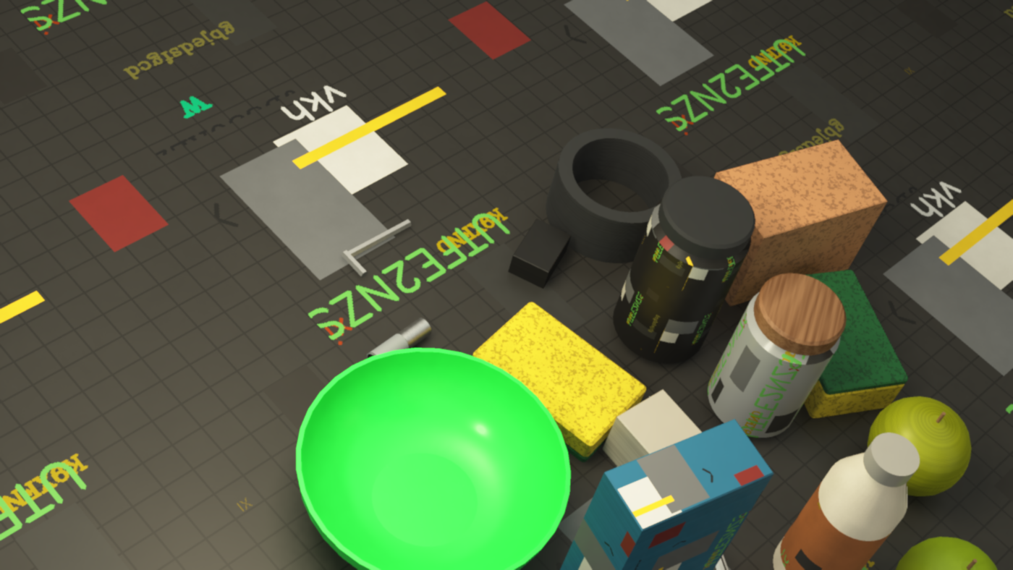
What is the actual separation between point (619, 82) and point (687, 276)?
31.4cm

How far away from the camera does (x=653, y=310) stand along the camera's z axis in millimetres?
1005

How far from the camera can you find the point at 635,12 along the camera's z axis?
50.91 inches

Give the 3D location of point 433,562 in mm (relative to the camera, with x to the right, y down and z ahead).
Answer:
(-46, 176, 913)

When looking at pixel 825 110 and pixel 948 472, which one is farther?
pixel 825 110

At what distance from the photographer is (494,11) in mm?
1259

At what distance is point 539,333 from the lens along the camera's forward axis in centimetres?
101.7

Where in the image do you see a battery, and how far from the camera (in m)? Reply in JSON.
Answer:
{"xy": [404, 338], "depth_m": 1.006}

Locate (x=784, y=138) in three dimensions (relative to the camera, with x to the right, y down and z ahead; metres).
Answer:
(0.237, -0.125, 1.226)

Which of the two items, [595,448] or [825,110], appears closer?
[595,448]

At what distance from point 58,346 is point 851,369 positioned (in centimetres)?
55.3

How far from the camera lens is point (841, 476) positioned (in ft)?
2.877

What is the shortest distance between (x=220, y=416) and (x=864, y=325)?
1.541ft

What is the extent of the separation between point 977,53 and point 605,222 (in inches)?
19.33

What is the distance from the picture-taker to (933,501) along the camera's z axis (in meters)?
1.019

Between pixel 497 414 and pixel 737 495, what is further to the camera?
pixel 497 414

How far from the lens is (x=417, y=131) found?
1152 mm

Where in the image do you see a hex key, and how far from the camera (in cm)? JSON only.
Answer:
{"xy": [370, 244], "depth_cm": 106.5}

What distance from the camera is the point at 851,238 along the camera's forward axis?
3.615ft
